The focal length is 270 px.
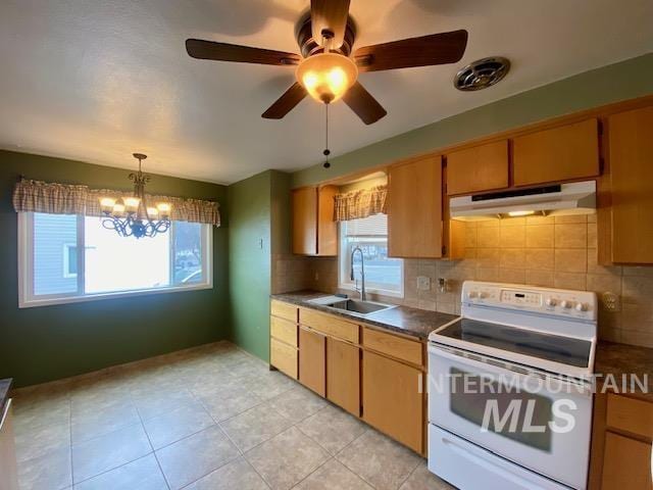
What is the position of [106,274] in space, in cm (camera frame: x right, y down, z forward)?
(-262, 35, 324)

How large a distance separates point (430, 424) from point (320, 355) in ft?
3.65

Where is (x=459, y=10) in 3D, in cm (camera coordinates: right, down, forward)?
(55, -96, 112)

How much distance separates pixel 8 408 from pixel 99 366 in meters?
2.35

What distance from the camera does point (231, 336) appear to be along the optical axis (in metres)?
4.08

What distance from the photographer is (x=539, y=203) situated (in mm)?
1510

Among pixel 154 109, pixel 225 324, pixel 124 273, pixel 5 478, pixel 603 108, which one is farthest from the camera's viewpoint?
pixel 225 324

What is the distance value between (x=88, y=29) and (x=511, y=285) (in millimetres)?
2670

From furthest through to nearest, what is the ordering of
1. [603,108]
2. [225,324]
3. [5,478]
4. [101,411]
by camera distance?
[225,324]
[101,411]
[603,108]
[5,478]

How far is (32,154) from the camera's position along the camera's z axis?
275cm

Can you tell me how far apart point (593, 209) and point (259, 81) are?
198cm

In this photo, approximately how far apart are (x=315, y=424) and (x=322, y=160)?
2515 mm

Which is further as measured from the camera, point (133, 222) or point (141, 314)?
point (141, 314)

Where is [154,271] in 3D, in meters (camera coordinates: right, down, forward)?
(-2.28, 0.34, 3.61)

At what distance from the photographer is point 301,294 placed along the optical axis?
3.23 m

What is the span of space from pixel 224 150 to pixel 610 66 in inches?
110

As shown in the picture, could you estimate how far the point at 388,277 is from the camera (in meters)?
2.78

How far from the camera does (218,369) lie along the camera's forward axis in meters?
3.26

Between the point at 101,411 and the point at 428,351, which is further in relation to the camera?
the point at 101,411

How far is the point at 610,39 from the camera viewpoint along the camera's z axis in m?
1.26

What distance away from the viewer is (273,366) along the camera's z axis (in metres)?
3.25

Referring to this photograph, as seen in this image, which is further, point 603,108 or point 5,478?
point 603,108

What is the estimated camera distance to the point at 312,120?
6.78 ft
